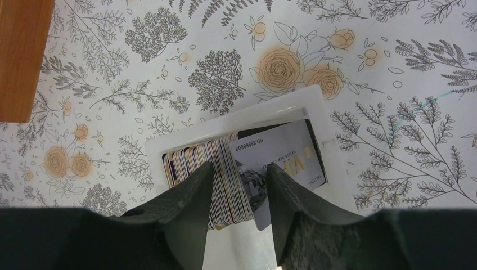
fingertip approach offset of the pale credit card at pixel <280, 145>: 0.019 metres
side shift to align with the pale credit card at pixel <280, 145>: 0.028 metres to the right
